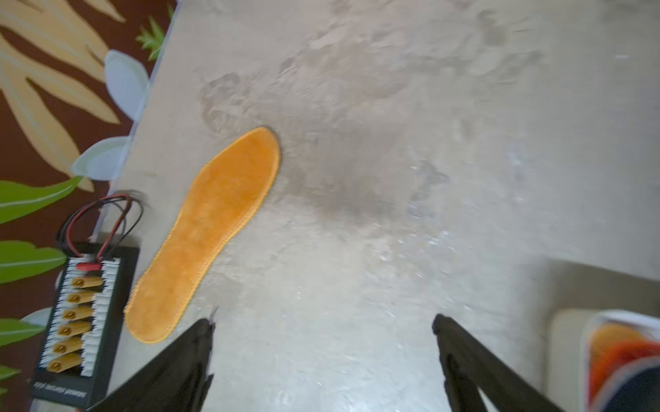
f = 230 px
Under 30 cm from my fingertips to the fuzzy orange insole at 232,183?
Yep
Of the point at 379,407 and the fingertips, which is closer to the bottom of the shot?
The point at 379,407
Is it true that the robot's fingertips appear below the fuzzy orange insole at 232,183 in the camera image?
Yep
